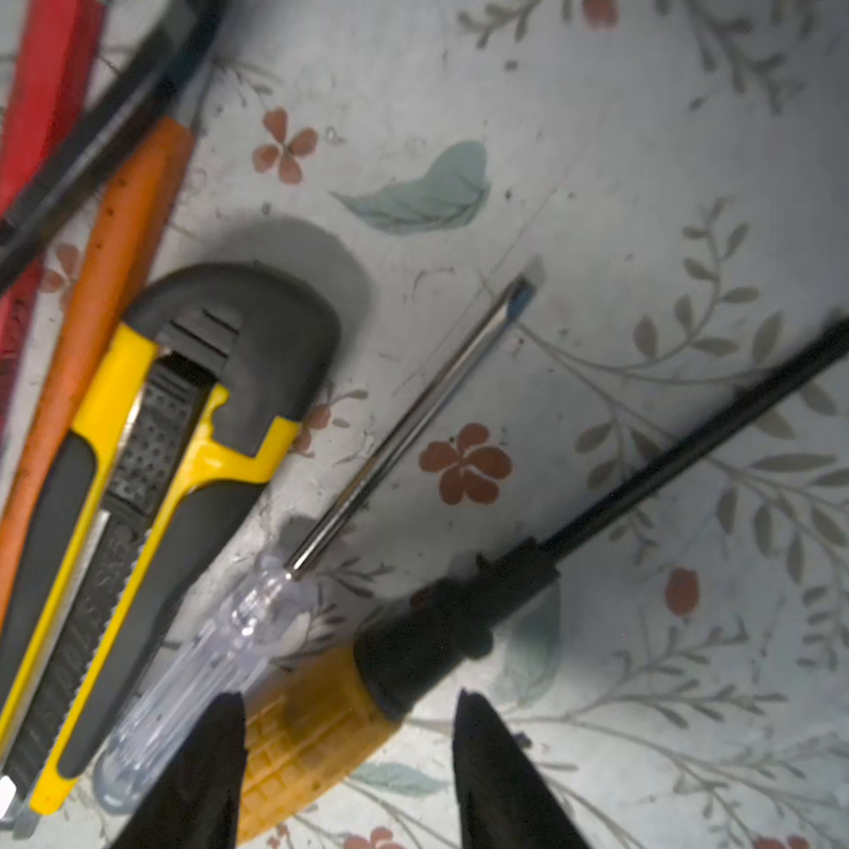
**Determine the lateral and vertical displacement of the end effector required to align it with the yellow handle at (319, 744) in the gripper frame. Measure in centimeters. Round it. Digits only. Positive means right and up.**
(-1, -1)

**What's the distance to the yellow handle at (319, 744) from the camera position? Measure in centimeters. Round it. Digits only.**
10

